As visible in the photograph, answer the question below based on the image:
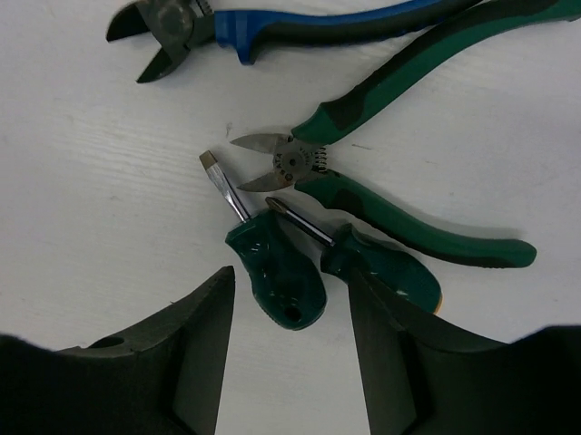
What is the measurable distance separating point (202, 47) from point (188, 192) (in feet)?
0.221

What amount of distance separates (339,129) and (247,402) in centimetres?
18.7

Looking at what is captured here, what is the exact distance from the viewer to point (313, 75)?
0.156 meters

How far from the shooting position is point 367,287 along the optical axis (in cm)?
11.4

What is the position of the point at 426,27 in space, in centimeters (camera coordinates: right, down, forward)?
(5.3, -7.8, 14.3)

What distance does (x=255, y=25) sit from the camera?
0.433 feet

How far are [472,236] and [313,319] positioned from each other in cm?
9.3

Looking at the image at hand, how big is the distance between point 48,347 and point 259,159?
18.3 centimetres

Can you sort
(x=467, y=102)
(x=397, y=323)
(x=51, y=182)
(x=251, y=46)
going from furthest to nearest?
(x=51, y=182), (x=467, y=102), (x=251, y=46), (x=397, y=323)

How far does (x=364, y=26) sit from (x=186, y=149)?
9.5 centimetres

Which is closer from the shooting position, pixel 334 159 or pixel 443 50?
pixel 443 50

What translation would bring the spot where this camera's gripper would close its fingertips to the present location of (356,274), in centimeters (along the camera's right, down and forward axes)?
(2.6, -0.2, -1.0)

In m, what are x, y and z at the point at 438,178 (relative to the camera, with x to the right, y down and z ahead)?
(0.069, -0.020, 0.172)

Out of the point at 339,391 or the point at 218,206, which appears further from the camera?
the point at 339,391

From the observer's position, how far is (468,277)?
19.3cm

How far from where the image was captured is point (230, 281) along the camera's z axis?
0.445 ft

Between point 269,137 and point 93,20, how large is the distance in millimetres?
89

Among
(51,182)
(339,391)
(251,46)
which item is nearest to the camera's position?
(251,46)

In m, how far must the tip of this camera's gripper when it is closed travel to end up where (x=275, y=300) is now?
0.024

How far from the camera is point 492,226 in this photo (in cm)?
18.1

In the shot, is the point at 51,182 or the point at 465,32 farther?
the point at 51,182

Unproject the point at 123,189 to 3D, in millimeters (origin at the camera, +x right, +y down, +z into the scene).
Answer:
(-87, -15, 179)

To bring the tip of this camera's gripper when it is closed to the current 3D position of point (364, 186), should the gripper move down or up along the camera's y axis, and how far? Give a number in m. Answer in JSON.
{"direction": "up", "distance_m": 0.040}

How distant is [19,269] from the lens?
200 millimetres

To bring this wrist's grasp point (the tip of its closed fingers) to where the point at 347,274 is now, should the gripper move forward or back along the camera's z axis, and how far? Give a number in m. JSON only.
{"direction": "forward", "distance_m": 0.019}

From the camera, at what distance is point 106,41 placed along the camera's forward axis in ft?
0.503

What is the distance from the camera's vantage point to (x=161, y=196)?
0.591 ft
